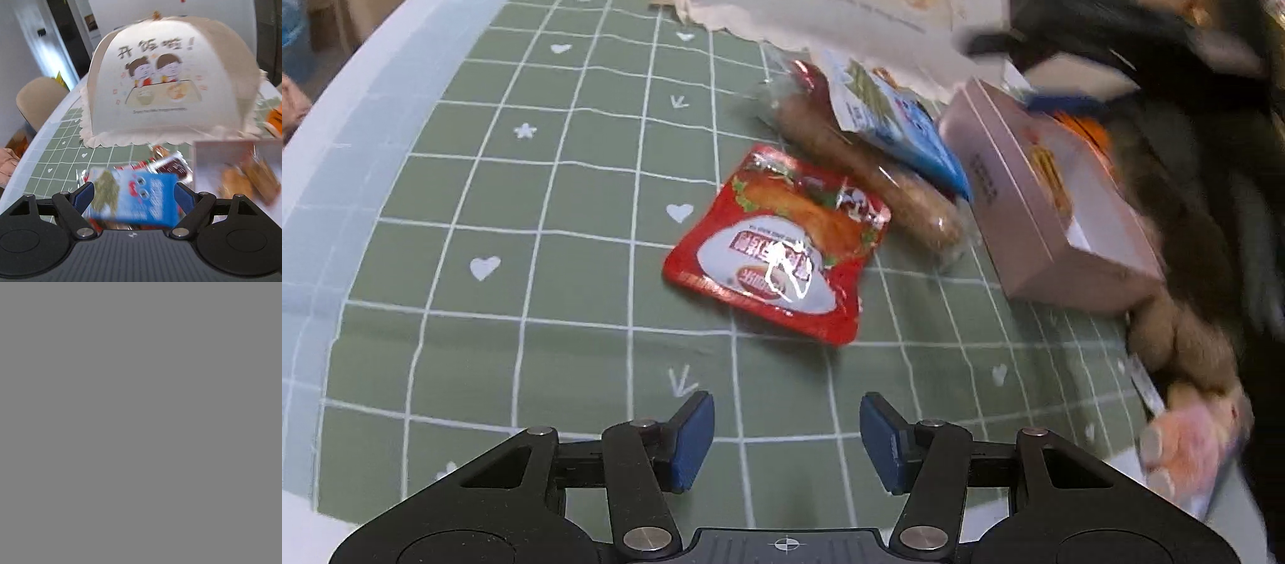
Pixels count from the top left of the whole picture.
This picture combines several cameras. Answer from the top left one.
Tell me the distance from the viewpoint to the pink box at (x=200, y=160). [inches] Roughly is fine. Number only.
10
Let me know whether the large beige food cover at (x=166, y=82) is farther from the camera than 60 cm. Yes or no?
no
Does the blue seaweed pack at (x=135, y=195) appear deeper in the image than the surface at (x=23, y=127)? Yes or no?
no
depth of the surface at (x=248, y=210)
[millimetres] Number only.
66
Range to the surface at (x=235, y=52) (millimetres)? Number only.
373
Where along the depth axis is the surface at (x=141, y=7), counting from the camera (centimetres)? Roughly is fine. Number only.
126
